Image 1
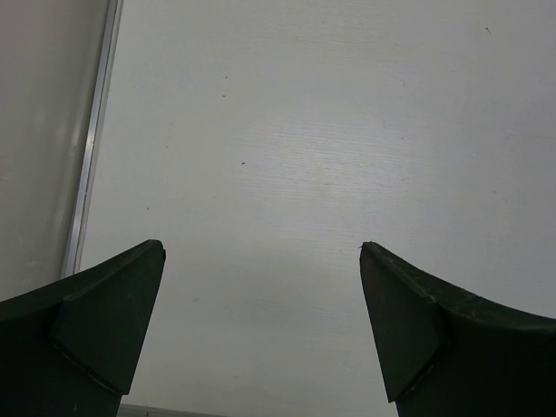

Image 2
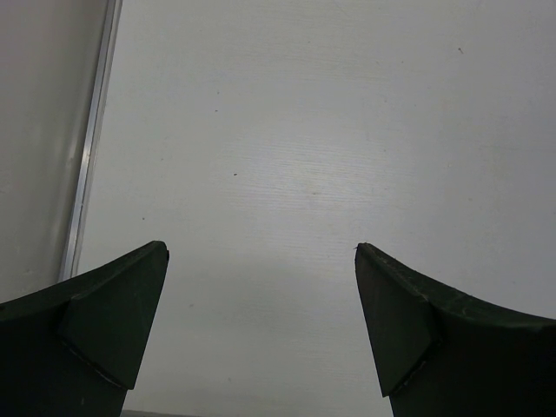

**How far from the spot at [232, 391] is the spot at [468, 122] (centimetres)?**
48.0

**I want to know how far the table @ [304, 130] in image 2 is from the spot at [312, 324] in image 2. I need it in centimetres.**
25.8

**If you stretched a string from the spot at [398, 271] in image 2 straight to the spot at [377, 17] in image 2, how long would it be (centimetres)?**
50.7

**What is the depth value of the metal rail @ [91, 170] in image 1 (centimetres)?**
46.2

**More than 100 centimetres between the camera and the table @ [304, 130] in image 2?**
nope

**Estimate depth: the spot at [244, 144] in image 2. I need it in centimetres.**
46.8

